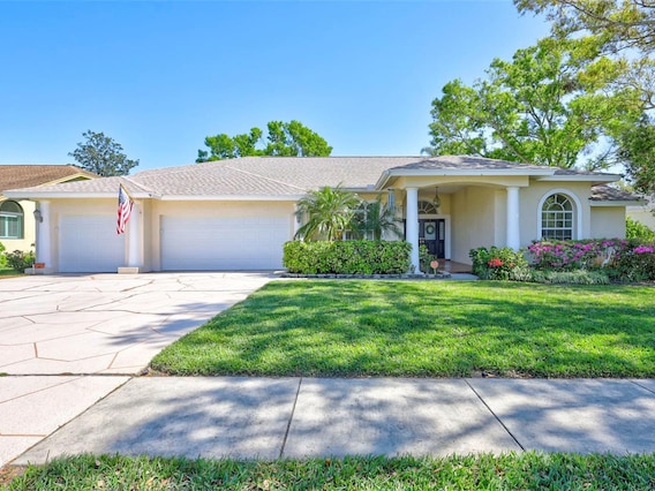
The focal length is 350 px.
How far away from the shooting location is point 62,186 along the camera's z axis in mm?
13190

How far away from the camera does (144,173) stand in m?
16.8

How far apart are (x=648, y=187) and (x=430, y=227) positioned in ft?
29.2

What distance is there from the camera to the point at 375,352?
12.9 ft

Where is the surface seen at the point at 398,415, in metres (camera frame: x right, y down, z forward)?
(0.56, 1.32, 2.68)

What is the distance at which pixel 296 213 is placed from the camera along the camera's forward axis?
41.9 feet

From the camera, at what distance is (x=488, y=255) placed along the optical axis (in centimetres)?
1101

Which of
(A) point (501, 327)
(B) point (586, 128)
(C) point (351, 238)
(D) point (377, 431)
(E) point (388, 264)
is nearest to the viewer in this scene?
(D) point (377, 431)

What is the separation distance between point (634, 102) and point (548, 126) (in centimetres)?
840

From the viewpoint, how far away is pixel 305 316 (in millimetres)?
5519

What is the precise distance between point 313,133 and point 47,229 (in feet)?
90.0

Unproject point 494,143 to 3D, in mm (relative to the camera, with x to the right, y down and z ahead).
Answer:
(10990, -6716, 22507)

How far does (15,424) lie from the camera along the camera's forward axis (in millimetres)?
2593

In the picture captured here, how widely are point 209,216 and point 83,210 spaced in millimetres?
4658

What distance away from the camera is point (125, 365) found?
3.77 metres

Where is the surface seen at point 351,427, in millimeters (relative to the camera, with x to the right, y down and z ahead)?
(176, 1325, 2517)

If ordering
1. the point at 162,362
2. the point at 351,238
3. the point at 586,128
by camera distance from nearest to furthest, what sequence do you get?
1. the point at 162,362
2. the point at 351,238
3. the point at 586,128

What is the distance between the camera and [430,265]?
11.3 metres

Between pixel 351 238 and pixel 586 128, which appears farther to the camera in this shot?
pixel 586 128

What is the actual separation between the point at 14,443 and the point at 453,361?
367cm

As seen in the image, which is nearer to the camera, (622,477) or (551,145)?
(622,477)

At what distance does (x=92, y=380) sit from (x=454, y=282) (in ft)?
27.9

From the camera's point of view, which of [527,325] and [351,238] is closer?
[527,325]
